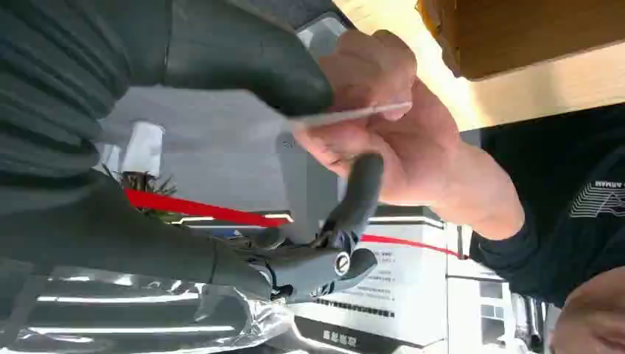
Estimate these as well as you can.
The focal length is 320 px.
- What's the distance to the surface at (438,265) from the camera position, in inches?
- ~183.6in
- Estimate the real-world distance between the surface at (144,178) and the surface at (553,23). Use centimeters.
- ~270.7cm
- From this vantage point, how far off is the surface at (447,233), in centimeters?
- ~506.8cm
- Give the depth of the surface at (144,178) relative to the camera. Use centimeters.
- ~245.2cm
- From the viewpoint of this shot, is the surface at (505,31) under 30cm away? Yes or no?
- yes
